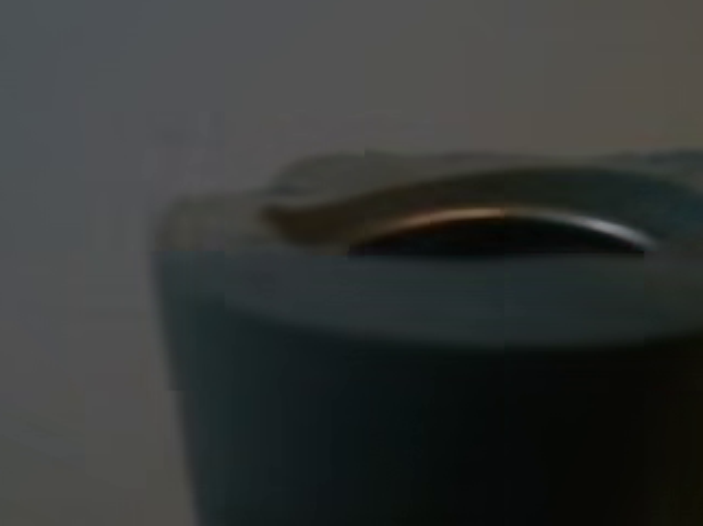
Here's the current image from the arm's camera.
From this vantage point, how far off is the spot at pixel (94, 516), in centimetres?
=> 46.4 centimetres
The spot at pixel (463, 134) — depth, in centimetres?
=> 33.6 centimetres
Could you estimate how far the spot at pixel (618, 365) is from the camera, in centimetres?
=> 13.9 centimetres
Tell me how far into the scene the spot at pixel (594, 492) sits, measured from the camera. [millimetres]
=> 113 millimetres
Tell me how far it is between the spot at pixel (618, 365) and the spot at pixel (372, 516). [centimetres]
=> 5.8 centimetres
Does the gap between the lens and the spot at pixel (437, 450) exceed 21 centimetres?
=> no
